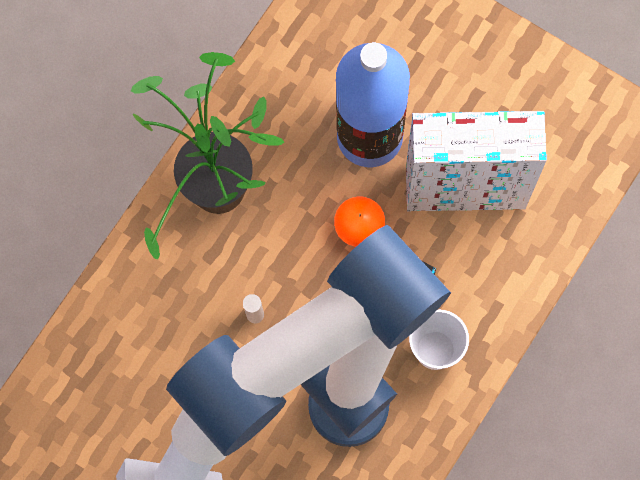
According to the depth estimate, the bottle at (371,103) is 1.88 m from the camera.
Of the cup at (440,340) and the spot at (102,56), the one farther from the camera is the spot at (102,56).
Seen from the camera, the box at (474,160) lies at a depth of 1.88 m.
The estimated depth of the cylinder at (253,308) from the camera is 2.00 m.
